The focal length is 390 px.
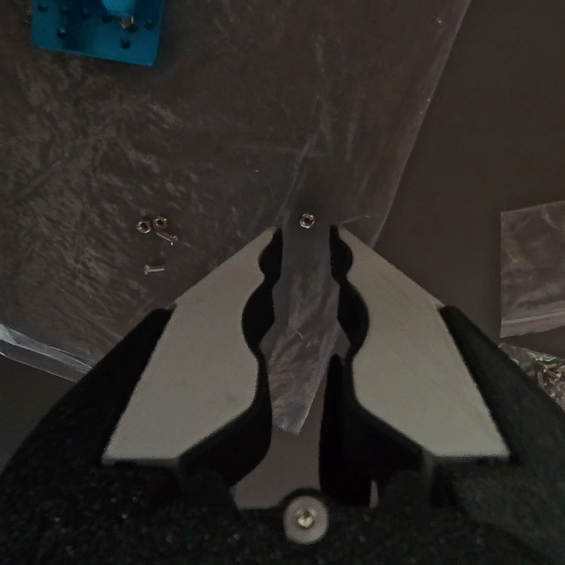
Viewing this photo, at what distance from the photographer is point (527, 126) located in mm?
137

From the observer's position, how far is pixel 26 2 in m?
0.134

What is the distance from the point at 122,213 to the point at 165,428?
117 mm

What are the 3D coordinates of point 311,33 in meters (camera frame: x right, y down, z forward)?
(0.011, -0.086, 0.131)

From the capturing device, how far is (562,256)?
0.511 feet

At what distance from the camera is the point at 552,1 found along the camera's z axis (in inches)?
4.73

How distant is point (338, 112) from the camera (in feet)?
0.461

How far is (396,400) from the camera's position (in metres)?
0.071

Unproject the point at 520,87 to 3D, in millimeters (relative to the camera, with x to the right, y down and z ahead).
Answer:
(86, -70, 132)

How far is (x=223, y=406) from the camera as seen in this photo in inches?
2.85

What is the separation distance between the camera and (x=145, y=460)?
0.215 feet

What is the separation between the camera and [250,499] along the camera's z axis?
0.232 m

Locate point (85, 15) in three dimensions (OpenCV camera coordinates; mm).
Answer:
(-64, -88, 131)
